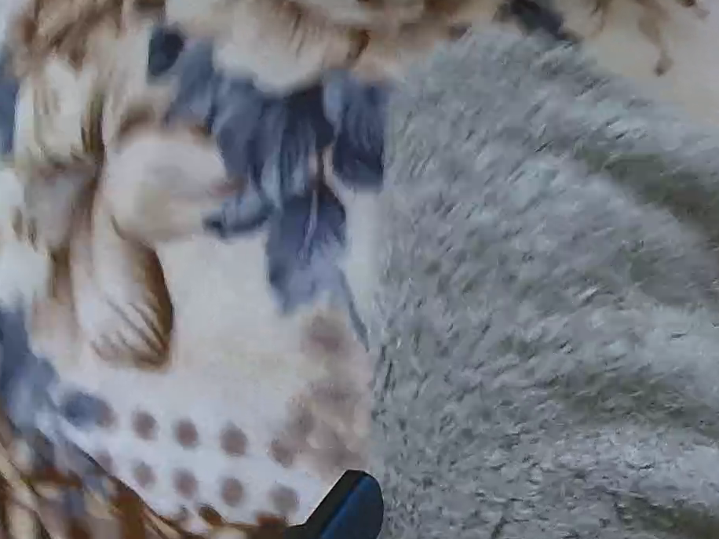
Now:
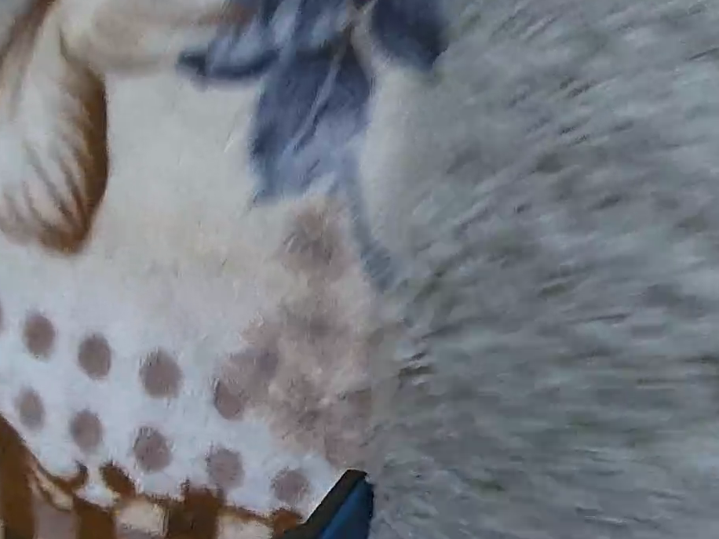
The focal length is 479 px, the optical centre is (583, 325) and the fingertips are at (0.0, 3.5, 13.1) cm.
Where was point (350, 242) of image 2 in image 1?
[351, 332]
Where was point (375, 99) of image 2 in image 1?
[350, 221]
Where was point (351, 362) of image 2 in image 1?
[365, 416]
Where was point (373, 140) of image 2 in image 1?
[355, 253]
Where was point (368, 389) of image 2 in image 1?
[372, 433]
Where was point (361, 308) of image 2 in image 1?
[366, 378]
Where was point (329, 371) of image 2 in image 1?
[349, 425]
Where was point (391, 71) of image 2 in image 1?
[357, 197]
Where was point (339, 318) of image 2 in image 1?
[352, 388]
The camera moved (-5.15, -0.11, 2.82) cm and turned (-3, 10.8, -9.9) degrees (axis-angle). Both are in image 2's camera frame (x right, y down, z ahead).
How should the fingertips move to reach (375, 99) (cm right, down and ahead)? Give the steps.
In image 1: (350, 221)
Lens distortion: large, but it has little effect on this depth
Without the rotation = (350, 221) rotated by (3, -10.8, 9.9) degrees = (249, 128)
Parallax in x = 249 - 375 = -126 px
Pixels from centre = 249 - 583 = -334 px
Depth = (focal length · move right - pixels from centre · move ahead) / parallax = (479 · (-5.15) - (-334) · 2.82) / (-126) = (-2466.85 - (-941.88)) / (-126) = -1524.97 / (-126) = 12.1 cm
Right of the camera ≈ -6.2 cm
Down from the camera ≈ -6.7 cm
Offset = (right, down, depth) - fingertips = (-6.2, -6.7, 12.1) - (0.0, 3.5, 13.1) = (-6.2, -10.2, -1.0) cm
Would the fingertips close on that exact spot? no
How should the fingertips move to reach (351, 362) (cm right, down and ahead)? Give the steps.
In image 1: (365, 416)
Lens distortion: too large to triangulate
Estimated depth ≈ 11.5 cm
Right of the camera ≈ -6.1 cm
Down from the camera ≈ 1.0 cm
Offset = (right, down, depth) - fingertips = (-6.1, 1.0, 11.5) - (0.0, 3.5, 13.1) = (-6.1, -2.5, -1.6) cm
Would the fingertips close on that exact spot? no
